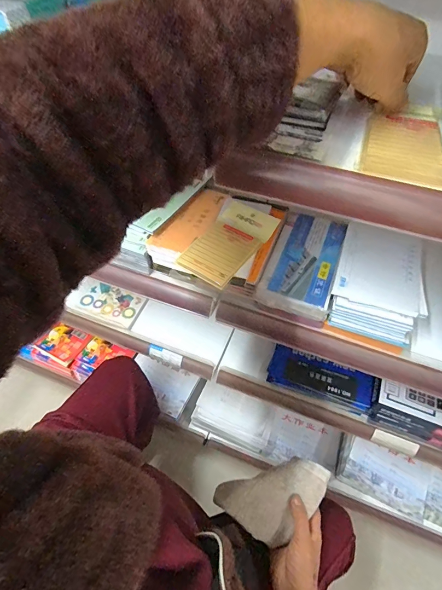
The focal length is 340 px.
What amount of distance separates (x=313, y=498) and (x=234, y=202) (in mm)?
465

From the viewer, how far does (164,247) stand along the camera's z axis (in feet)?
1.68

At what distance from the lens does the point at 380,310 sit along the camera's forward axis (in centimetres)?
42.7

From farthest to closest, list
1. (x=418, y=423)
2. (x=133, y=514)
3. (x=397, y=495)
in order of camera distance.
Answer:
1. (x=397, y=495)
2. (x=418, y=423)
3. (x=133, y=514)

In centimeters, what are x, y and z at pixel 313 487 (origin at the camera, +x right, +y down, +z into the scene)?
(13.9, 29.0, 51.0)

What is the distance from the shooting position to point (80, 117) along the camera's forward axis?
0.17 meters

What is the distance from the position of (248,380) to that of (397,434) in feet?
0.96

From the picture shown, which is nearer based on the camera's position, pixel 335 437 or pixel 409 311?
pixel 409 311

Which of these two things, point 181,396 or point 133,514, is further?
point 181,396

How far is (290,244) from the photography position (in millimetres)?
508

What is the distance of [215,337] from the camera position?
0.78 meters

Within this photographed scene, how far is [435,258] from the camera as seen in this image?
0.59 metres

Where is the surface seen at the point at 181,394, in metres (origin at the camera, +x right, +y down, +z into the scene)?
(-0.105, 0.264, 0.900)

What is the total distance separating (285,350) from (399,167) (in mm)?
446

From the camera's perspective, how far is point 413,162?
28.7 centimetres

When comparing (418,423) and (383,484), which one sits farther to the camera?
(383,484)

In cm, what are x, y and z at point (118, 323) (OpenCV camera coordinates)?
(-23.1, 6.4, 76.8)

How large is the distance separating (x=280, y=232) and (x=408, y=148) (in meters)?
0.24

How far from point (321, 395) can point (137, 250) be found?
0.43 m

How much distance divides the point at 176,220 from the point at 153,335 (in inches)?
13.12

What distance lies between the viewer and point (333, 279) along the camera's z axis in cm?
45.2

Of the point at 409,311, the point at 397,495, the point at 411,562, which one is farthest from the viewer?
the point at 411,562

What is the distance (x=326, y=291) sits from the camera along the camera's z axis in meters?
0.45
